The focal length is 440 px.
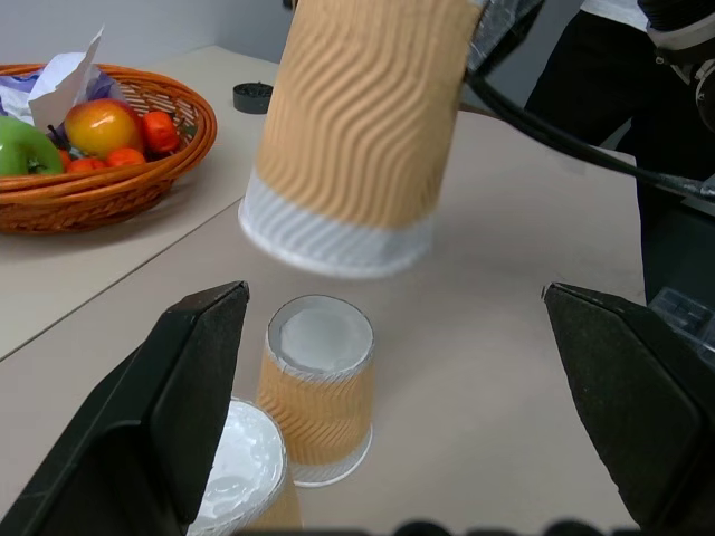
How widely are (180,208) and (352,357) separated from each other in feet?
0.912

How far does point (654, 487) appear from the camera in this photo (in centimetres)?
6.6

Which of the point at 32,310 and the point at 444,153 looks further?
the point at 32,310

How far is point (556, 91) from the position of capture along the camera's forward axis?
2.679 feet

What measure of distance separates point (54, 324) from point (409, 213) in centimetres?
26.8

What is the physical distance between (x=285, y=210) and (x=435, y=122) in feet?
0.174

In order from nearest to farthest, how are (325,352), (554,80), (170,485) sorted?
(170,485) → (325,352) → (554,80)

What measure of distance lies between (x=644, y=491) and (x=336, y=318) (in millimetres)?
156

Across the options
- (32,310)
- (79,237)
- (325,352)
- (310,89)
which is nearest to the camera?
(310,89)

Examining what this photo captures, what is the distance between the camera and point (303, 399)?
198 mm

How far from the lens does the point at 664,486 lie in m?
0.064

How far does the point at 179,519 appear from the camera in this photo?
69 millimetres

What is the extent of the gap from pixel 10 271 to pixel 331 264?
29.9 cm

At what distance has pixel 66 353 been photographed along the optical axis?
272mm

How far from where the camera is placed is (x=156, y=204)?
40.1cm

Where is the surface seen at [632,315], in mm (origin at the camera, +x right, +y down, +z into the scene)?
(49, 8, 77)

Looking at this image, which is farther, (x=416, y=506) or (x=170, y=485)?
(x=416, y=506)

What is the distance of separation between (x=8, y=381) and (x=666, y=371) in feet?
1.040

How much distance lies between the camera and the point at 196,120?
1.444 ft

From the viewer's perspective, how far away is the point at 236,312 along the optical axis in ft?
0.321

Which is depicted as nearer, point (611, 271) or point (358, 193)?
point (358, 193)

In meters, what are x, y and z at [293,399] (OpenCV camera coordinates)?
(-0.028, 0.059, 0.199)

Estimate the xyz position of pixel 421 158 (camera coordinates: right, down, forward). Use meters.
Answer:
(0.020, -0.034, 0.131)
